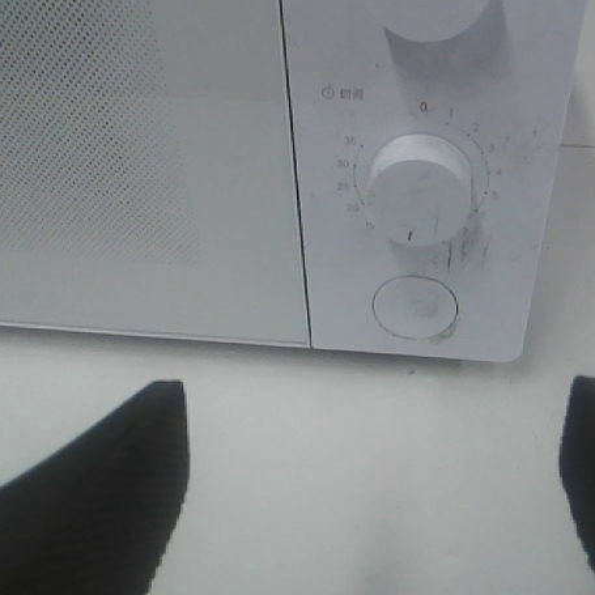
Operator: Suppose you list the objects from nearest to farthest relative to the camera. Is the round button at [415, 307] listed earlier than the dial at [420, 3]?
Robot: No
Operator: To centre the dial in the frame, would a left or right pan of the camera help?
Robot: Right
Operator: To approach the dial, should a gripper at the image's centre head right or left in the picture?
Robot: Right
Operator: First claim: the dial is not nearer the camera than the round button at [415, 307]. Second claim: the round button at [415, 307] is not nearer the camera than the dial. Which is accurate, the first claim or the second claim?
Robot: The second claim
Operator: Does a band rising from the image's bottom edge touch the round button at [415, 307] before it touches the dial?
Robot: Yes
